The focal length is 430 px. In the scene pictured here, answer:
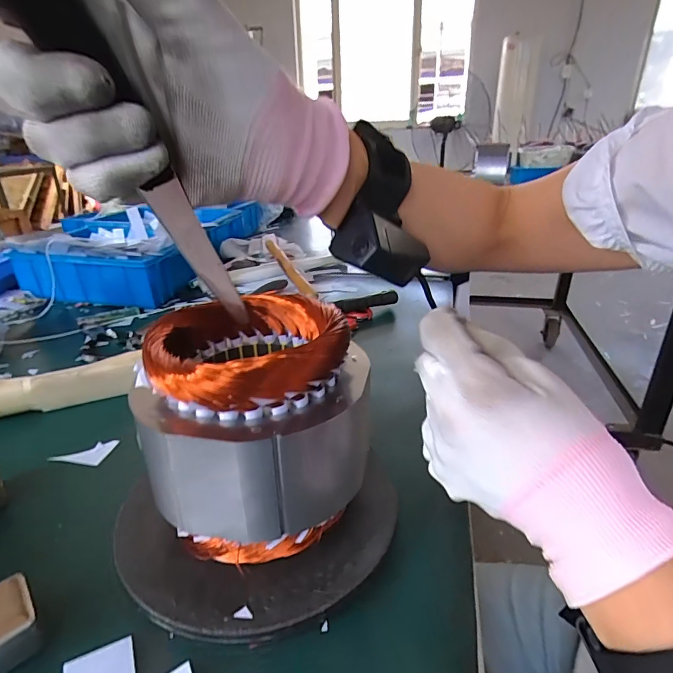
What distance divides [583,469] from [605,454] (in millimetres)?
12

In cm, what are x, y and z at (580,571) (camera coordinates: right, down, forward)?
(10.1, 9.7, 17.7)

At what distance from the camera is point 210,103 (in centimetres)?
18.1

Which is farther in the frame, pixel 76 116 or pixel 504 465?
pixel 504 465

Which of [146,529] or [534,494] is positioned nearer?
[534,494]

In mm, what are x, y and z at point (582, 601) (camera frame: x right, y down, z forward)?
(103, 110, 179)

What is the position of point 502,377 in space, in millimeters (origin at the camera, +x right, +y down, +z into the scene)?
(75, 18, 194)

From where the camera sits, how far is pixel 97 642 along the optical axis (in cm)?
23.6

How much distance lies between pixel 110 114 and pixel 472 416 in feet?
0.63

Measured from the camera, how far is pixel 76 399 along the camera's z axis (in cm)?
44.5

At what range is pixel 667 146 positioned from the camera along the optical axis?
0.832 feet

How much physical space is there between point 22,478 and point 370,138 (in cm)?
37.6

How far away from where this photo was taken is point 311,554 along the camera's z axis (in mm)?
275

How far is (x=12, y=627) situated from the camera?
0.22 metres

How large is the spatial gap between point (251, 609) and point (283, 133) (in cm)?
25.4

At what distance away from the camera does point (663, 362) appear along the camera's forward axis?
1.06 m

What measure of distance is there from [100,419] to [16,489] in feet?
0.40

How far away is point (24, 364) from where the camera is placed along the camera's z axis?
53.5 centimetres

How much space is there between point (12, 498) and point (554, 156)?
5.372 ft

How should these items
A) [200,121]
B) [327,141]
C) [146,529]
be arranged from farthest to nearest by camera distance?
1. [146,529]
2. [327,141]
3. [200,121]

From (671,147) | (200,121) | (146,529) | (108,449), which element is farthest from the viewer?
(108,449)

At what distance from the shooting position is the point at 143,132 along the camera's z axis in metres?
0.17

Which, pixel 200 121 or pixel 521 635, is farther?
pixel 521 635
